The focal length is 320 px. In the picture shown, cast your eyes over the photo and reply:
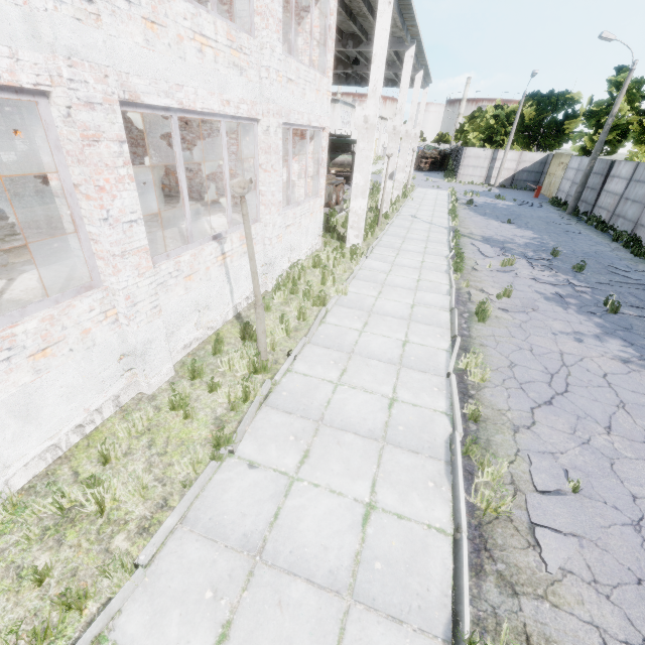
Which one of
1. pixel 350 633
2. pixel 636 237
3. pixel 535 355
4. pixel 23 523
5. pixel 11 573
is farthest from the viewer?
pixel 636 237

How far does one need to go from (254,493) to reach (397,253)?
1085 cm

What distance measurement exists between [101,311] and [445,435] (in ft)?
17.4

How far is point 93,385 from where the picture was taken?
4.52 metres

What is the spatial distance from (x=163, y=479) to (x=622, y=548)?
5533mm

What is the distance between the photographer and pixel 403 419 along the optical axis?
17.2 feet

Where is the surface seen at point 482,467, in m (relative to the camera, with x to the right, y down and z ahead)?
(2.23, 2.02, 4.50)

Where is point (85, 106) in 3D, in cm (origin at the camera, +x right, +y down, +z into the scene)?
(-254, -232, 346)

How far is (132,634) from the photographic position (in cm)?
284

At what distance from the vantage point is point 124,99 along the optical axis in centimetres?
405

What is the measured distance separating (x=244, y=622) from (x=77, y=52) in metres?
5.78

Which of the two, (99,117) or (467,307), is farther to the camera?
(467,307)

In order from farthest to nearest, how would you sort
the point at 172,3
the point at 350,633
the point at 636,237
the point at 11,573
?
the point at 636,237 > the point at 172,3 > the point at 11,573 > the point at 350,633

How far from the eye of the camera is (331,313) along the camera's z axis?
26.8ft

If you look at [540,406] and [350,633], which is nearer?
[350,633]

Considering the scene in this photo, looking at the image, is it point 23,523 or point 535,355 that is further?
point 535,355

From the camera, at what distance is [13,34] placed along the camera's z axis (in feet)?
9.66

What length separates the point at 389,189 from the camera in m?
18.2

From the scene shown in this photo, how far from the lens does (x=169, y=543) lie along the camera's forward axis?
3469 mm

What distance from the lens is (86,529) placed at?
353 centimetres

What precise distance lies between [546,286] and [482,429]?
26.4 feet

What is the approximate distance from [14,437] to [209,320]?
359 centimetres

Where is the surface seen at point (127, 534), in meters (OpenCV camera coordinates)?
(-2.13, 2.31, 3.52)
